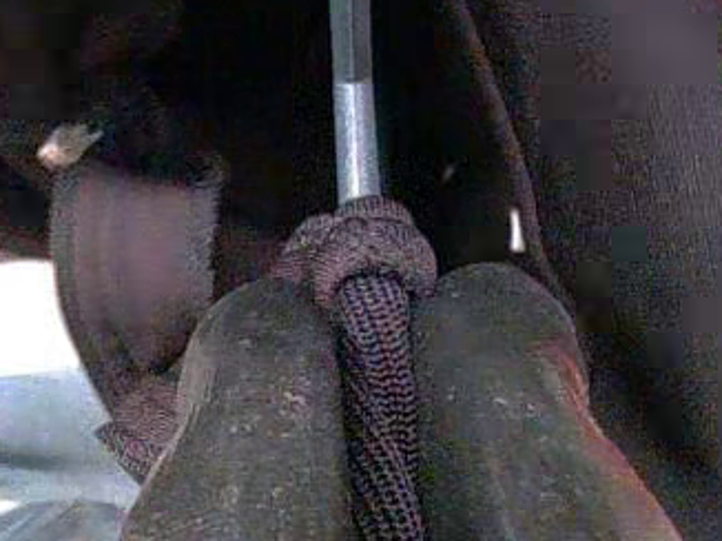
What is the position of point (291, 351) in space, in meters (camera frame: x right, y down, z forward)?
(-0.006, 0.007, 0.073)

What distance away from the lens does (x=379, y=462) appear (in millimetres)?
71

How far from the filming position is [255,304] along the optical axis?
0.266 feet

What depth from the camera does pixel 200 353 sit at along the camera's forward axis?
0.254 ft

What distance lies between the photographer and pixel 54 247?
14.9cm

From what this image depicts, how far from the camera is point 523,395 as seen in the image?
6.7 cm

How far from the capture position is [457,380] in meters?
0.07

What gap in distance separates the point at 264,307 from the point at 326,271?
0.41 inches

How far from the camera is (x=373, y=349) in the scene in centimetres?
8.1

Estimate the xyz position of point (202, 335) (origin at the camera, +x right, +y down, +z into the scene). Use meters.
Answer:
(-0.015, 0.006, 0.080)

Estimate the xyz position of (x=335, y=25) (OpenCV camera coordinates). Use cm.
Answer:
(-0.3, -2.9, 10.5)

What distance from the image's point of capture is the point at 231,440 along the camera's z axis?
63mm

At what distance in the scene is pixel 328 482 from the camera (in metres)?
0.06
